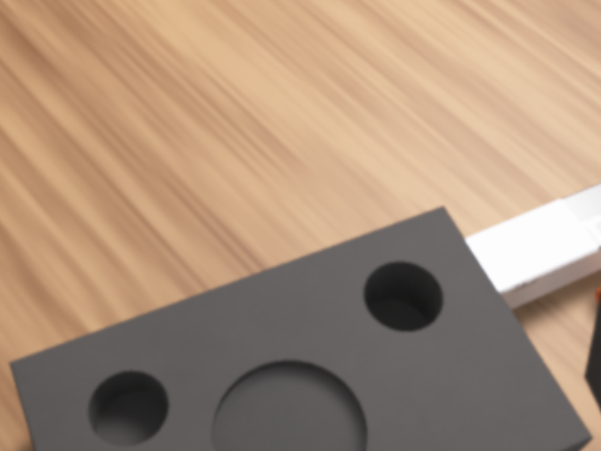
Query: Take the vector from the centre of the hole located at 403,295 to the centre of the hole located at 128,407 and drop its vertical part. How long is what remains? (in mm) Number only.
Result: 66
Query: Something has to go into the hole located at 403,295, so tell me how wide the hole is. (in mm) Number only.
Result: 19
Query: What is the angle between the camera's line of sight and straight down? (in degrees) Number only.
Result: 34
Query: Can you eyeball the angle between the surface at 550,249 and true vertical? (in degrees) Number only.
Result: 90
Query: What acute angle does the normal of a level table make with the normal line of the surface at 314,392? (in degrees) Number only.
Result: 0
